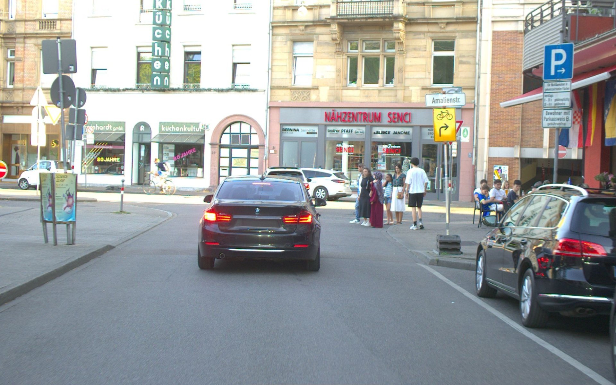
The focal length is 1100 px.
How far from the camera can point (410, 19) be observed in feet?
170

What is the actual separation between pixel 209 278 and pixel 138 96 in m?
44.7

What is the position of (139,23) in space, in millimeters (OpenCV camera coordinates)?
(-8886, -8731, 58572)

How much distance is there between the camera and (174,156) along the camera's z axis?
58.0m

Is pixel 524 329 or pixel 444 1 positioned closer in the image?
pixel 524 329

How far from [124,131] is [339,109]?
40.7ft

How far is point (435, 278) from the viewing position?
54.1 feet

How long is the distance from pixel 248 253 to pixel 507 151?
37427mm

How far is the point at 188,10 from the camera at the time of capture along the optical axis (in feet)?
189

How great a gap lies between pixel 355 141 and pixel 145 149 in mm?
11983

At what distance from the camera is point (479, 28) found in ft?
169

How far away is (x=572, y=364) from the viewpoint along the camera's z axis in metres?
9.38

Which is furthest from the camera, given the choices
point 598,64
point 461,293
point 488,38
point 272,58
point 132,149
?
point 132,149

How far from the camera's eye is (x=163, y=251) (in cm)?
1993

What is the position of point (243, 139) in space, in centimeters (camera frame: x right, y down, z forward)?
(-322, -249, 5653)

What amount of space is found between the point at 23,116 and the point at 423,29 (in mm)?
23470

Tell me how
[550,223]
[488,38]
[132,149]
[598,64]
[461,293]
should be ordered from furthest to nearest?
[132,149]
[488,38]
[598,64]
[461,293]
[550,223]

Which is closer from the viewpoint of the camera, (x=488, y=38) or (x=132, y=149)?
(x=488, y=38)

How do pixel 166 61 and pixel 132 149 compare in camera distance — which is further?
pixel 132 149

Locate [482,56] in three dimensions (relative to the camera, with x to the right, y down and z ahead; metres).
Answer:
(8.27, -6.16, 51.62)

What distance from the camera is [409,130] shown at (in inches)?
2092

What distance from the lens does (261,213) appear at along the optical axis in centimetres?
1532

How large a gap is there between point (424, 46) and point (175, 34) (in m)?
13.1
